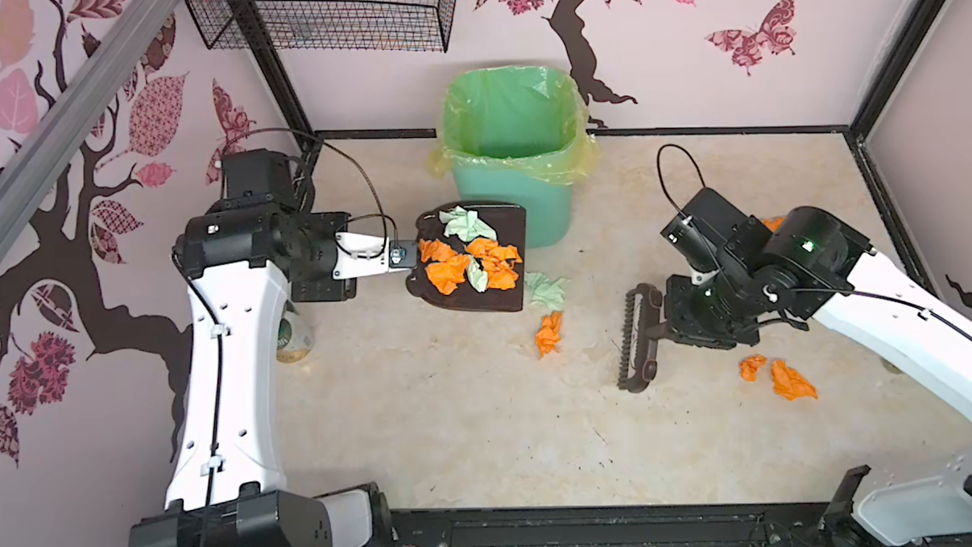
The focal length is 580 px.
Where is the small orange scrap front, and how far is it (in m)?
(749, 368), 0.898 m
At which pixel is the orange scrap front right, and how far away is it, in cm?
(787, 379), 87.7 cm
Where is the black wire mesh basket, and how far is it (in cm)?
(406, 5), 83.9 cm
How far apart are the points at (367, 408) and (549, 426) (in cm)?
27.9
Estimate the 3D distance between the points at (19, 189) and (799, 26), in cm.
117.3
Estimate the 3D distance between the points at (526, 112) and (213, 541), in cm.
74.9
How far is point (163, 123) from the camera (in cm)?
83.4
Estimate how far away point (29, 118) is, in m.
0.619
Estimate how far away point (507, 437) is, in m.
0.850
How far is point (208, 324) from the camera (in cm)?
44.6
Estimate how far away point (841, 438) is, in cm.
84.8
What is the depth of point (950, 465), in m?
0.538
